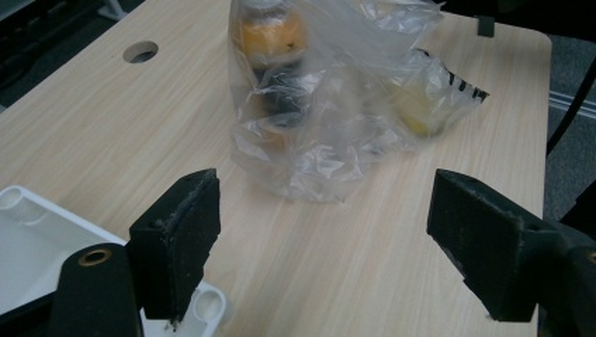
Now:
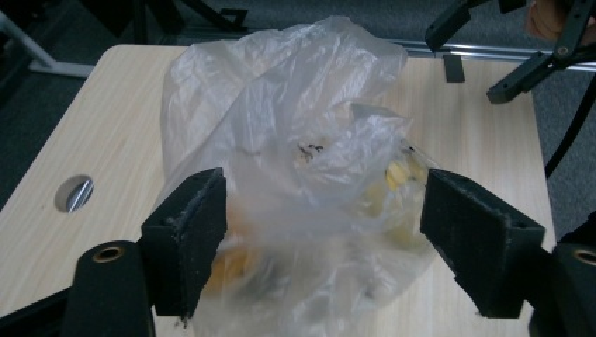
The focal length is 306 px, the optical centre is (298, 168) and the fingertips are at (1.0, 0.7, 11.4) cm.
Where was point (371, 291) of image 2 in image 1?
[377, 150]
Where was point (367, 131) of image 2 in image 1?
[405, 15]
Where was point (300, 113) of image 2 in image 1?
out of view
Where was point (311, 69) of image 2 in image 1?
out of view
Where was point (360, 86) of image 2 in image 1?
out of view
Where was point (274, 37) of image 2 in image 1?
out of view
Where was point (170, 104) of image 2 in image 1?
out of view
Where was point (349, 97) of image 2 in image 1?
out of view
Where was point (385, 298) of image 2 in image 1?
[389, 158]
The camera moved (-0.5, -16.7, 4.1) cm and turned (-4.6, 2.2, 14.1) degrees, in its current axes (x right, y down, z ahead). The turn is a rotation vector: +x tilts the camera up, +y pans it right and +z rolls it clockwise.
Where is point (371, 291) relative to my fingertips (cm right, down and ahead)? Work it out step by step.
In image 1: (377, 150)
Lens distortion: small
Without the rotation = (377, 150) rotated by (4.6, -2.2, -14.1) degrees = (356, 108)
Parallax in y = 108 − 291 = -183 px
Pixels from centre = 108 − 168 = -60 px
Depth = (focal length × move down − pixels from centre × move ahead) ÷ parallax = (306 × (-16.7) − (-60) × 4.1) ÷ (-183) = (-5110.2 − (-246)) ÷ (-183) = -4864.2 ÷ (-183) = 26.6 cm
Right of the camera = (x − centre x) × depth ÷ focal length = (371 − 298) × 26.6 ÷ 306 = 6.3 cm
Down from the camera = (y − centre y) × depth ÷ focal length = (291 − 168) × 26.6 ÷ 306 = 10.7 cm
Offset = (right, down, depth) − fingertips = (6.3, 10.7, 26.6) − (1.0, 0.7, 11.4) = (5.3, 10.0, 15.2) cm
Would the fingertips close on that exact spot? no
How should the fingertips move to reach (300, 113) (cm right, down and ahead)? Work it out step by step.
In image 1: out of view, so can't triangulate
Estimated depth ≈ 20.1 cm
Right of the camera = (x − centre x) × depth ÷ focal length = (300 − 298) × 20.1 ÷ 306 = 0.1 cm
Down from the camera = (y − centre y) × depth ÷ focal length = (113 − 168) × 20.1 ÷ 306 = -3.6 cm
Offset = (right, down, depth) − fingertips = (0.1, -3.6, 20.1) − (1.0, 0.7, 11.4) = (-0.9, -4.3, 8.7) cm
Would the fingertips close on that exact spot? no
